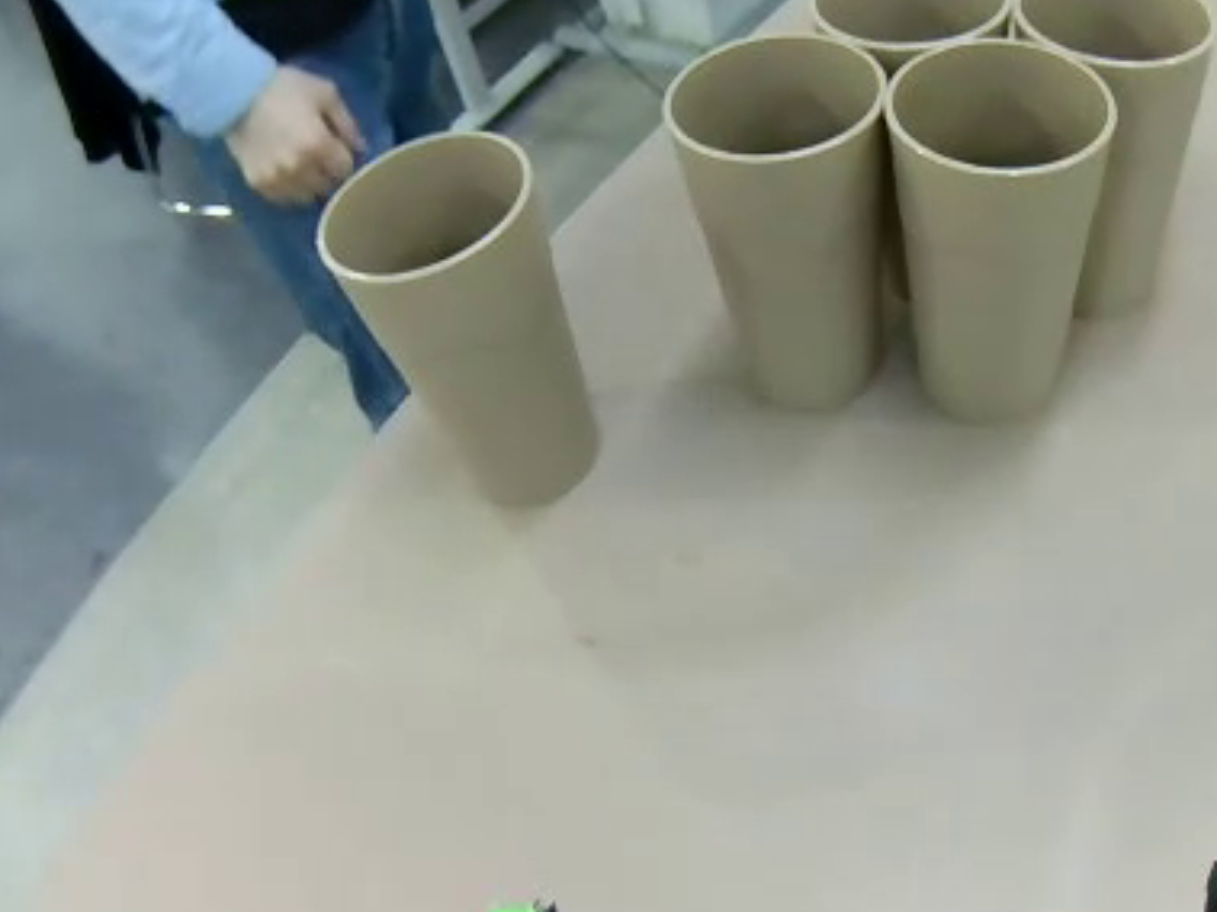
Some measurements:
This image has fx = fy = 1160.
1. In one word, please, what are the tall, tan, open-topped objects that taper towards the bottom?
Cups
2. Depth of the lone brown cup at (470,313) from the viewer? (Unit: centimeters) Return JSON.
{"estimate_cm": 42.6}
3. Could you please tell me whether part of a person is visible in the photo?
Yes, part of a person is visible at the upper left.
4. Set the gripper width for the lone brown cup at (470,313): how wide is it? (Unit: centimeters) Return JSON.
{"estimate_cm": 7.5}
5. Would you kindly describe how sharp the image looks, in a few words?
Somewhat soft and blurry
